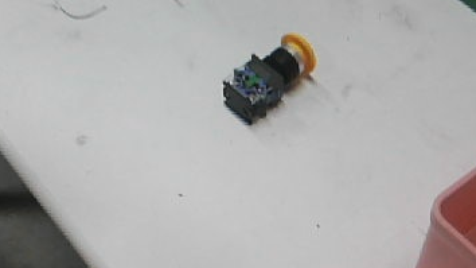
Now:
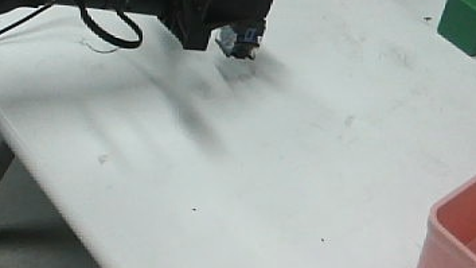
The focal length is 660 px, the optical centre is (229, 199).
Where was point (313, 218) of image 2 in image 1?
[308, 201]
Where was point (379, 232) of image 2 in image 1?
[379, 214]
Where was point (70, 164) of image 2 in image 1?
[45, 148]
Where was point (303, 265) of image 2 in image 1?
[297, 254]
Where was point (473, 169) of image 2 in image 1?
out of view
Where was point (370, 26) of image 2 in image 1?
out of view
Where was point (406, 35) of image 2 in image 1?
out of view
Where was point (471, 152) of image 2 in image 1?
out of view
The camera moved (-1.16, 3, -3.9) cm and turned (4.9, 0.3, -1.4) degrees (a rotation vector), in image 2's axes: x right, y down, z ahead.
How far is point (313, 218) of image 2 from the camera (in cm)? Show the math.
In image 1: (308, 201)
Lens distortion: small
With the camera's turn undone = (308, 201) rotated by (-4.9, -0.3, 1.4) degrees = (304, 259)
Disparity in y = 259 − 218 = 41 px
Pixels from centre = 259 − 199 = 60 px
Depth = (focal length × move down − pixels from centre × move ahead) ÷ disparity = (660 × 3 − 60 × (-3.9)) ÷ 41 = (1980 − (-234)) ÷ 41 = 2214 ÷ 41 = 54.0 cm
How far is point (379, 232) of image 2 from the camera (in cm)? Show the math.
In image 1: (379, 214)
Lens distortion: small
With the camera's turn undone = (379, 214) rotated by (-4.9, -0.3, 1.4) degrees = (375, 274)
Disparity in y = 274 − 232 = 42 px
Pixels from centre = 274 − 199 = 75 px
Depth = (focal length × move down − pixels from centre × move ahead) ÷ disparity = (660 × 3 − 75 × (-3.9)) ÷ 42 = (1980 − (-292.5)) ÷ 42 = 2272.5 ÷ 42 = 54.1 cm
